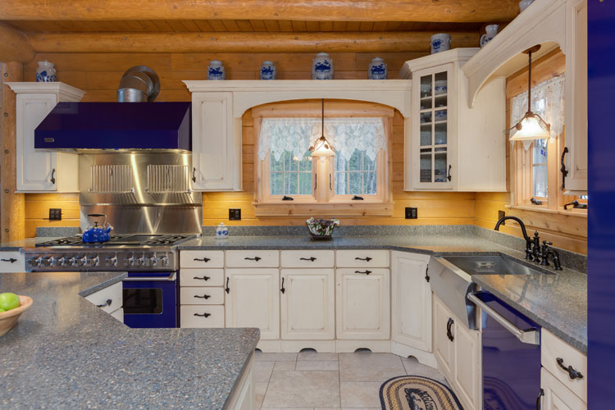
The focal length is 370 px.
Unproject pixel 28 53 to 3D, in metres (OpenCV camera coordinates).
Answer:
(-2.66, -1.44, 3.56)

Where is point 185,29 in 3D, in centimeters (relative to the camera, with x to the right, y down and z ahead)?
(-113, -164, 348)

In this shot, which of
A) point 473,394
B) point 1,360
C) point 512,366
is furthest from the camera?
point 473,394

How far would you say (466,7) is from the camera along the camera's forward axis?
2.82 metres

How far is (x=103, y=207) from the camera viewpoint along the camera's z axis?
360 centimetres

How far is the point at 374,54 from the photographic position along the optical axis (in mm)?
3621

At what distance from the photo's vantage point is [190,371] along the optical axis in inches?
39.1

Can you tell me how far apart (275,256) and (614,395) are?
7.54ft

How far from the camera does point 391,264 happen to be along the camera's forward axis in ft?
9.89

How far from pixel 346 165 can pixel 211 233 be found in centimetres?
148

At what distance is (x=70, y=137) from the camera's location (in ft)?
10.0

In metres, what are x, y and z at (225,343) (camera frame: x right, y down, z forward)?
(-0.26, 0.44, 1.20)

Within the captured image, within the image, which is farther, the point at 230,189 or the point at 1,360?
the point at 230,189

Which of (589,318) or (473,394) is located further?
(473,394)

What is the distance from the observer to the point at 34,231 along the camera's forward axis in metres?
3.68

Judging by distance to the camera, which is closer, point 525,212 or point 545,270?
point 545,270

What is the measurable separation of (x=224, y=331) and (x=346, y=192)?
2532 millimetres

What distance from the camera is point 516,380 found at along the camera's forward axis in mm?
1561

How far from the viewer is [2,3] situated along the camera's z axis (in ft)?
9.29

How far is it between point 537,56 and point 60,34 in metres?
4.03

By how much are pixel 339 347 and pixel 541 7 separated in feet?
8.61

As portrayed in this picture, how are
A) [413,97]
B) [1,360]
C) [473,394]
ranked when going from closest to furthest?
[1,360], [473,394], [413,97]

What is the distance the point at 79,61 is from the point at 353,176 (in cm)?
293
